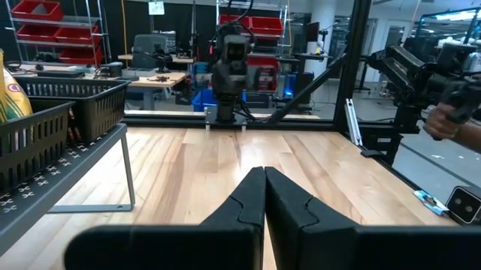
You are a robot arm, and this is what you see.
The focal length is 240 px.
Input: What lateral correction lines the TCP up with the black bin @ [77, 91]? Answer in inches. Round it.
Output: 9in to the left
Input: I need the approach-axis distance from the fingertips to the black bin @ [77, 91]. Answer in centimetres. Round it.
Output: about 23cm
